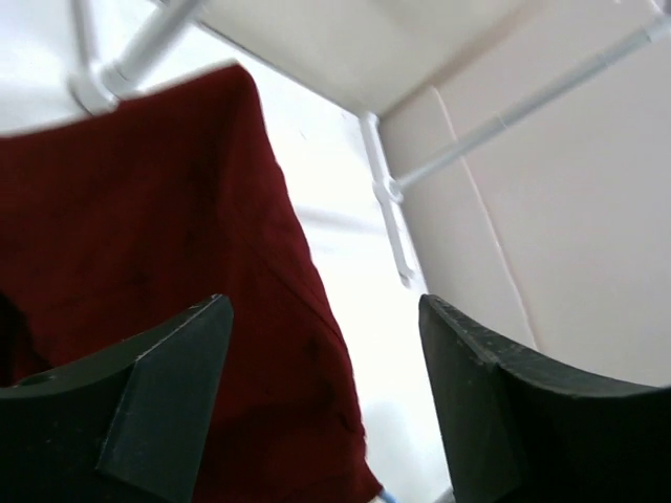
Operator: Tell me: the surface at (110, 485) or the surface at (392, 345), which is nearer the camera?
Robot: The surface at (110, 485) is in front.
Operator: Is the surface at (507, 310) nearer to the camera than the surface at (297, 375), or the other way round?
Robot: The surface at (297, 375) is nearer.
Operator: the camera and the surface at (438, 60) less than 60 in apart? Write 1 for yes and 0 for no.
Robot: 1
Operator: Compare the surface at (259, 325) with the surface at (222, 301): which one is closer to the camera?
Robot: The surface at (222, 301).
